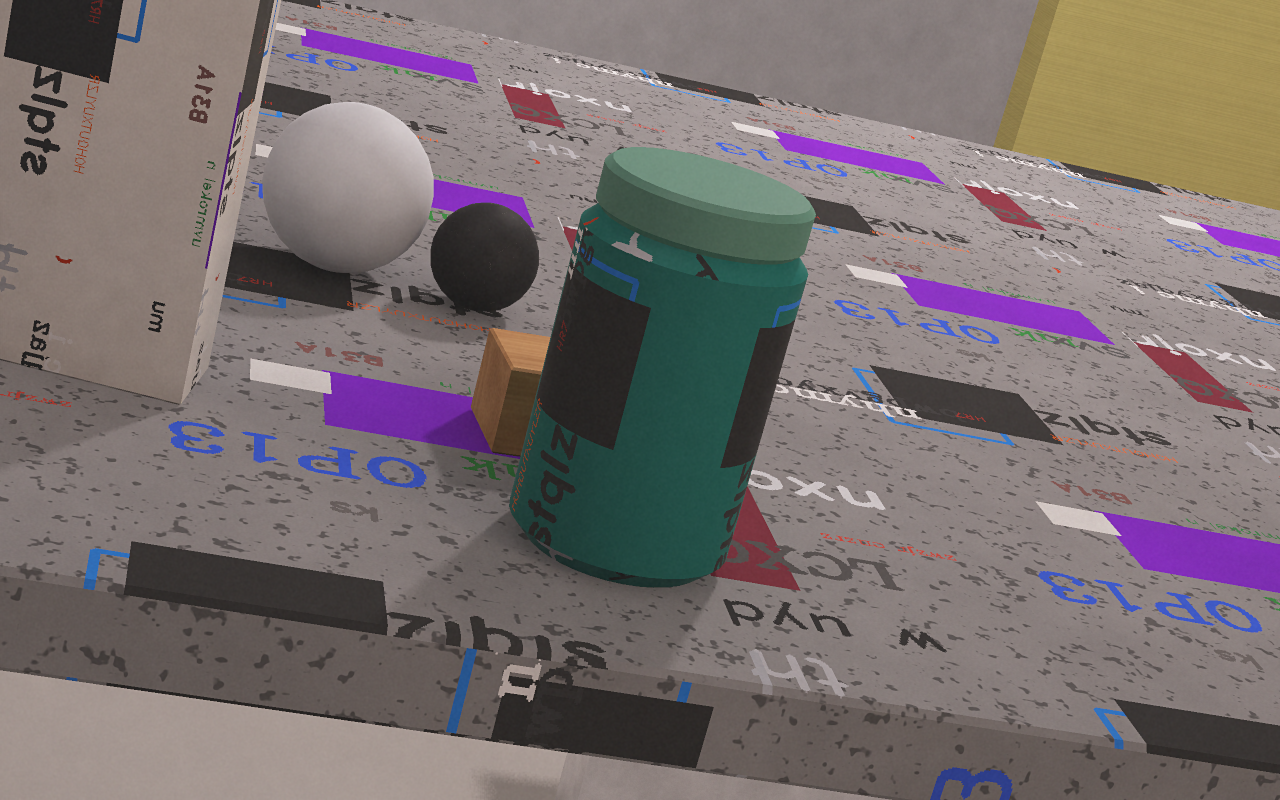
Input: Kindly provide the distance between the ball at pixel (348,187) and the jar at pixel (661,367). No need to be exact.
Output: 0.25 meters
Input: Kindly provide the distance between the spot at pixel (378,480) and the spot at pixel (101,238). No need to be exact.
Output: 0.11 meters
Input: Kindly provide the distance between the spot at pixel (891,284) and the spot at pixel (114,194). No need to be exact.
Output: 0.49 meters
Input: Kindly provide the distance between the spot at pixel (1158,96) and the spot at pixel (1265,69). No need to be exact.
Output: 0.13 meters
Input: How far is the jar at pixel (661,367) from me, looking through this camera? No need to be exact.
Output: 0.62 meters
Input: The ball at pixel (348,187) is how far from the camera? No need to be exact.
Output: 0.83 meters
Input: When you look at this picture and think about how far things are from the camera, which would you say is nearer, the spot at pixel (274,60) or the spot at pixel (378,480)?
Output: the spot at pixel (378,480)
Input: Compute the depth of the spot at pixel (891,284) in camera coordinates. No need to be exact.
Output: 1.07 meters
